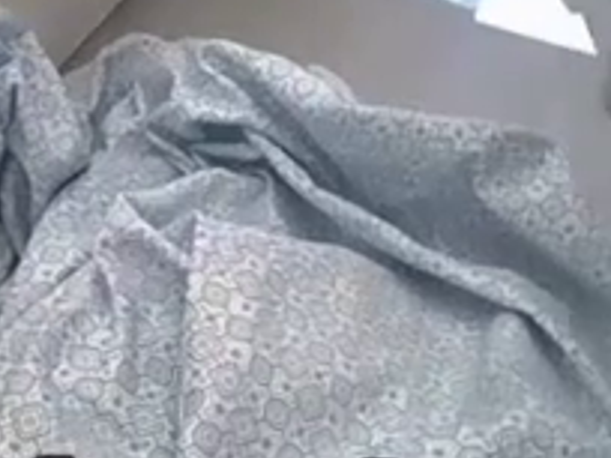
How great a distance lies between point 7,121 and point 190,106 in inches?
2.26

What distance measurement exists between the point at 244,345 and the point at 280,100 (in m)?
0.09

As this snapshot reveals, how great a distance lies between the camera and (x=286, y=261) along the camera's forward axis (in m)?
0.27

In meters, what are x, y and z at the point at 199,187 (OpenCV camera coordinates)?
(-0.033, -0.013, 0.300)

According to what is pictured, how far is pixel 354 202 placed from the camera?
1.021 feet

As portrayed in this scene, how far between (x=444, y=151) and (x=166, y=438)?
4.90 inches

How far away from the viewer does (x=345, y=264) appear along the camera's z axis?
28.6cm

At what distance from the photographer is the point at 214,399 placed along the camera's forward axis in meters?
0.23

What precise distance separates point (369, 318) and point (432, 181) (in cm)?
5.3

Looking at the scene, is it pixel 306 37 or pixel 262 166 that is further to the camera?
pixel 306 37

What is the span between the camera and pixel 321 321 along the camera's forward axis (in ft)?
0.87

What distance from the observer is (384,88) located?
1.564 ft

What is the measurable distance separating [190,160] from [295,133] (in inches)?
1.31

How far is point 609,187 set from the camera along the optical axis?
465 millimetres

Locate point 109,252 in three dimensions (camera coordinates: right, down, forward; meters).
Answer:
(-0.055, 0.006, 0.269)

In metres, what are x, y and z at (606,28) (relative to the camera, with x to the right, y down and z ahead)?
(0.152, -0.103, 0.566)

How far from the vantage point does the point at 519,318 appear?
29.4 cm

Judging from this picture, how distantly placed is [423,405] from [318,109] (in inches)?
3.78

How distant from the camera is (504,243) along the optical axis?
12.11 inches
